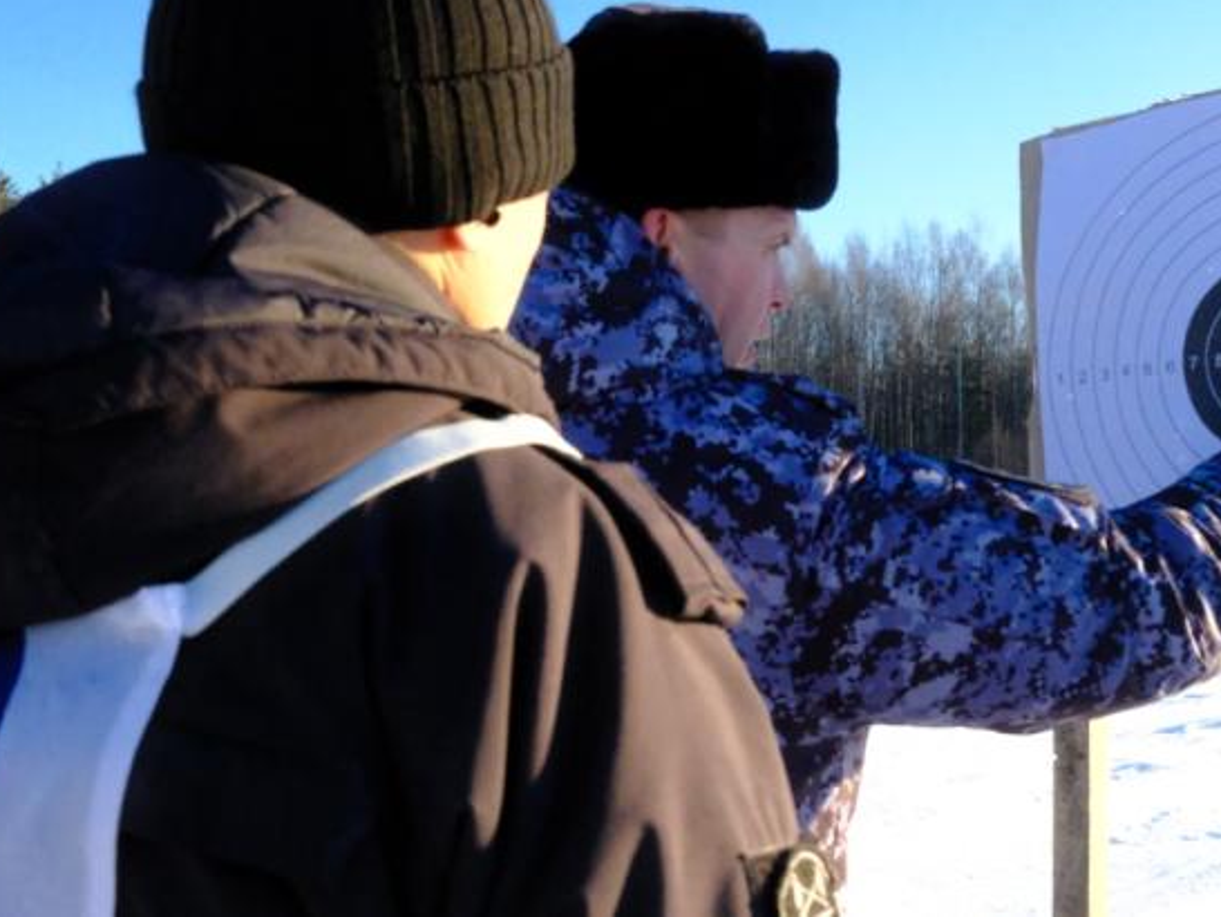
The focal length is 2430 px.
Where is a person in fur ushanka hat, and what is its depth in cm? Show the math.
Position in the image: (868, 508)
Edge pixels: (560, 193), (1210, 676)
Size in the image = sqrt((1210 - 560)^2 + (676 - 193)^2) = 810 px
Real size ≈ 65.4 cm
Depth = focal length * real size / size in the image = 2430 * 65.4 / 810 = 196.2 cm
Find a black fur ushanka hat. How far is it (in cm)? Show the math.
Position in the image: (698, 112)
Edge pixels: (573, 90), (837, 139)
Size in the image = sqrt((837 - 573)^2 + (139 - 90)^2) = 269 px
Real size ≈ 23.4 cm
Depth = focal length * real size / size in the image = 2430 * 23.4 / 269 = 211.4 cm
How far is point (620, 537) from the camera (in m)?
1.356
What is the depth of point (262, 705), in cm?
131.6
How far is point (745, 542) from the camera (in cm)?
187.2
